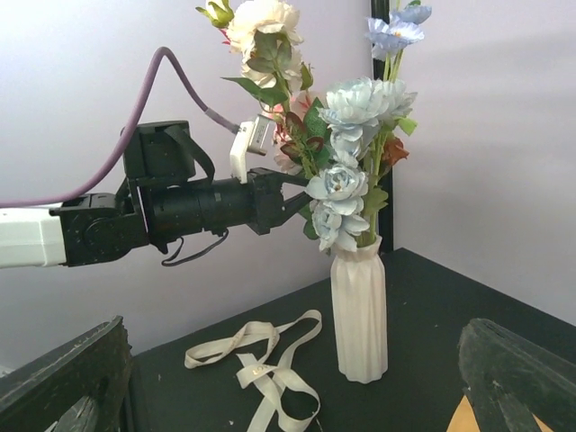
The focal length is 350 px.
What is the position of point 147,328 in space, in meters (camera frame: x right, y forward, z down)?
(-0.295, 0.755, 0.241)

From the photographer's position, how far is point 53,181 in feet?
1.98

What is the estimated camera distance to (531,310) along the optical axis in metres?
0.67

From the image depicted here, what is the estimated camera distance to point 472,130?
0.69m

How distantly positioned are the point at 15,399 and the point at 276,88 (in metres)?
0.36

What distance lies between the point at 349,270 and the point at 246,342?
0.30 meters

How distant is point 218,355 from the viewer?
25.89 inches

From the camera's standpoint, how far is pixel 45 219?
31.9 centimetres

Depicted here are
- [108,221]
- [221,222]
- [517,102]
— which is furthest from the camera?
[517,102]

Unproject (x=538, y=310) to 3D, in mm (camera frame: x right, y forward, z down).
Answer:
(484, 663, 178)

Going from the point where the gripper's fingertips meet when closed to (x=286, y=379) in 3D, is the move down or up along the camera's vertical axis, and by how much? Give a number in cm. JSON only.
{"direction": "down", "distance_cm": 23.2}

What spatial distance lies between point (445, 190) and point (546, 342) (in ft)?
1.15

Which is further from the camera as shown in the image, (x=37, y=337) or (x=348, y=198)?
(x=37, y=337)

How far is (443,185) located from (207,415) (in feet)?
2.17

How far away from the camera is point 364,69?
83.5 cm

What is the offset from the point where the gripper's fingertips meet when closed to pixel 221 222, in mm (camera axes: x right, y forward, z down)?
(-72, 296, -27)

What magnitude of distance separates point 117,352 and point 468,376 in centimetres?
9.0

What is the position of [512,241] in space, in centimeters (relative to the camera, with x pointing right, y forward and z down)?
(44.4, 67.8, 4.8)

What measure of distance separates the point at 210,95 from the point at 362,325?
1.648 feet

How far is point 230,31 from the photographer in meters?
0.36

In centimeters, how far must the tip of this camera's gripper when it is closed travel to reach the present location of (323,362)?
56.5

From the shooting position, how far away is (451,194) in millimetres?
780

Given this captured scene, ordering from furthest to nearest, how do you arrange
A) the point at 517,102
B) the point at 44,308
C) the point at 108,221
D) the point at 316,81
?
1. the point at 316,81
2. the point at 44,308
3. the point at 517,102
4. the point at 108,221

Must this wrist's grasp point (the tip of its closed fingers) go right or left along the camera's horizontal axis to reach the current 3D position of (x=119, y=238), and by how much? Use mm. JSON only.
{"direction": "left", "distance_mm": 164}

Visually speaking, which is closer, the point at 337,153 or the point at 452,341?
the point at 337,153

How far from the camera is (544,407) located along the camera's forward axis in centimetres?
6.4
